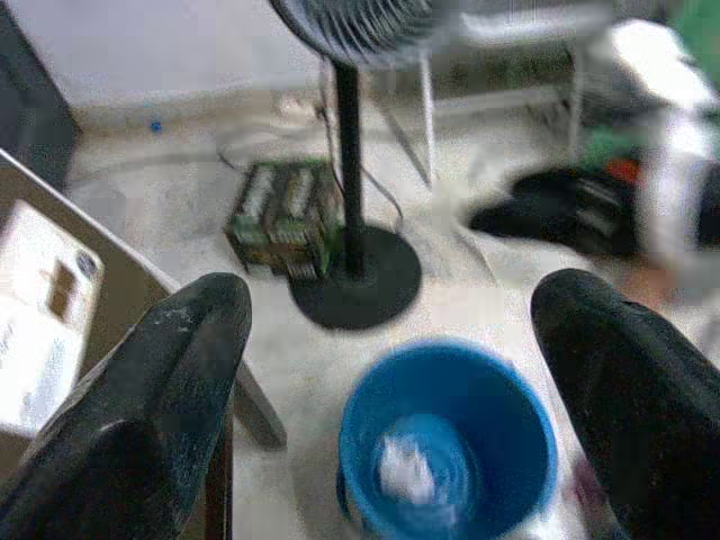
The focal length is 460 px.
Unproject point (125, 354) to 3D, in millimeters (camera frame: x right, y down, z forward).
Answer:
(-34, 12, 65)

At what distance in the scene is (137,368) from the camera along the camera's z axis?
0.063 meters

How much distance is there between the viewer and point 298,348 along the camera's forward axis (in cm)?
90.2

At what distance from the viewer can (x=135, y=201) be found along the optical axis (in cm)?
110.7

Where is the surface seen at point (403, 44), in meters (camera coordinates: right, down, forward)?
(0.043, -0.240, 0.481)

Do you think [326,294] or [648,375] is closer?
[648,375]

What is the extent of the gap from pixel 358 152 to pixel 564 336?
691 mm

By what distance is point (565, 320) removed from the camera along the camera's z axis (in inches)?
3.49

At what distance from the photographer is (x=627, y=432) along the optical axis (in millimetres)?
70

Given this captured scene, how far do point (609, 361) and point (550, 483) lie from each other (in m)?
0.557

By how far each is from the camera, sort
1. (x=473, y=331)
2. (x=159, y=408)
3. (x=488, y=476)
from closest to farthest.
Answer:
1. (x=159, y=408)
2. (x=488, y=476)
3. (x=473, y=331)

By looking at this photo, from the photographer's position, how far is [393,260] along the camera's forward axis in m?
0.988

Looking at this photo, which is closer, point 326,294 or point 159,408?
point 159,408

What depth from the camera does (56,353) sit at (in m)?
0.199

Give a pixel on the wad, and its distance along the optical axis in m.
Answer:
[402, 471], 0.745 m

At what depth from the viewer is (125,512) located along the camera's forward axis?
0.059 m

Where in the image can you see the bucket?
(372, 416)

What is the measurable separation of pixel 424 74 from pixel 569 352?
106.9cm

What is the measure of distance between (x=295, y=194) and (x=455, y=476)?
0.601 m
